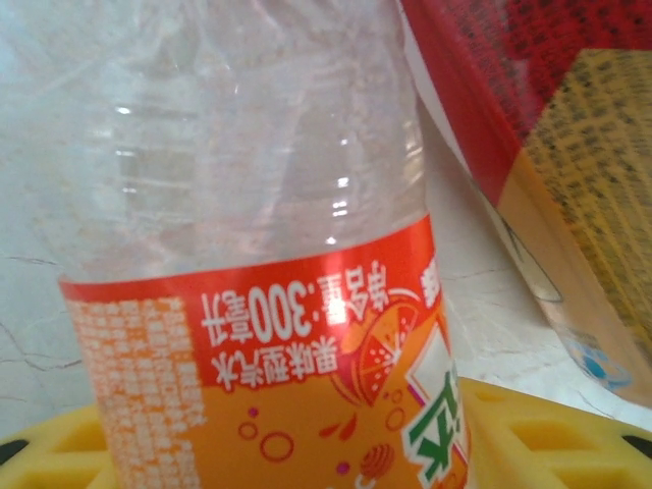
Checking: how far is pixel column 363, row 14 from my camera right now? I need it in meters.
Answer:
About 0.119m
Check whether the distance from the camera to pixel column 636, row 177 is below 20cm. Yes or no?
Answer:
Yes
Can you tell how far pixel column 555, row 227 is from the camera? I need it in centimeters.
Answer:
About 8.1cm
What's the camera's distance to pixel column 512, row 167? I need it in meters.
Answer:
About 0.081m
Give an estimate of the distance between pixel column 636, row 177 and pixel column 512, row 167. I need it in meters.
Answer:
About 0.020m
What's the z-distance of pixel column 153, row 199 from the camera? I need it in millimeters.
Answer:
About 106mm
